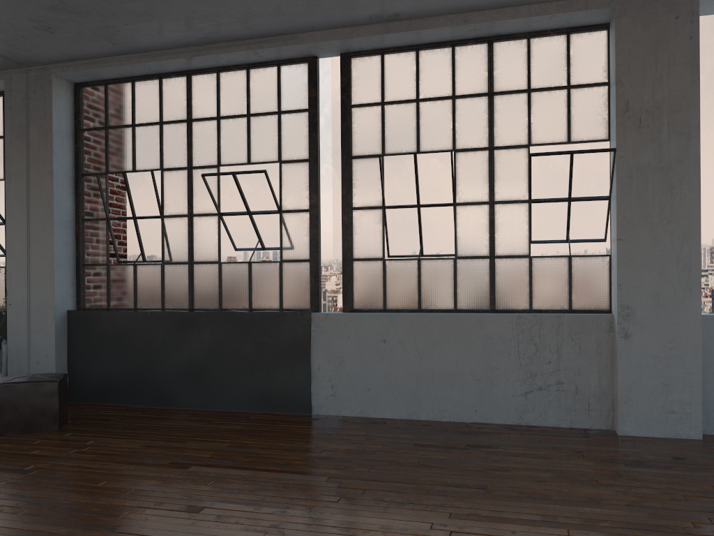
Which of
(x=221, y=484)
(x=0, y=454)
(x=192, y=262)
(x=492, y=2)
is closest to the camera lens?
(x=221, y=484)

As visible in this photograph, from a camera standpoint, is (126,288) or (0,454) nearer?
(0,454)

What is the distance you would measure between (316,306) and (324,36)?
229cm

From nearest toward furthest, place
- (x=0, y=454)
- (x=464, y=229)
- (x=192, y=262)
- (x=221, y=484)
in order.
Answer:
(x=221, y=484) → (x=0, y=454) → (x=464, y=229) → (x=192, y=262)

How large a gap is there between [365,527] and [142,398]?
11.8ft

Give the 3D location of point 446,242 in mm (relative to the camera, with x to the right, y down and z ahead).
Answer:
(775, -369, 5349)

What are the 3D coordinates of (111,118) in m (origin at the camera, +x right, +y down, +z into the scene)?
(-2.43, -1.64, 6.11)

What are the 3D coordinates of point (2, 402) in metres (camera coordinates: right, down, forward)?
(-2.73, 0.90, 4.77)

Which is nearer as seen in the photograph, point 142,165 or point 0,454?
point 0,454

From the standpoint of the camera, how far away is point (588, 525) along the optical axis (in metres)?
2.91

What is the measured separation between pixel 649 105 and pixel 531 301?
170 cm

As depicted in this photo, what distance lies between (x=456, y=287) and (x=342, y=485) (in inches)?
87.8

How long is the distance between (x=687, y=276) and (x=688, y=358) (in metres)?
0.59

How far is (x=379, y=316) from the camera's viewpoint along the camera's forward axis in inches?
207

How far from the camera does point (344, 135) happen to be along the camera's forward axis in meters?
5.44

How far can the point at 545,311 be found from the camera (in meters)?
4.99

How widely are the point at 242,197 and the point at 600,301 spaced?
125 inches

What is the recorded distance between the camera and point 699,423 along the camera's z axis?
444 cm

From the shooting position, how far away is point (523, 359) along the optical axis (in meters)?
4.93

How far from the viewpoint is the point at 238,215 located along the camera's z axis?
574 centimetres

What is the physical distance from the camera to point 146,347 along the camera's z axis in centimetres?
583

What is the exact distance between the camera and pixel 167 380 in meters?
5.77

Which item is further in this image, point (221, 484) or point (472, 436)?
point (472, 436)
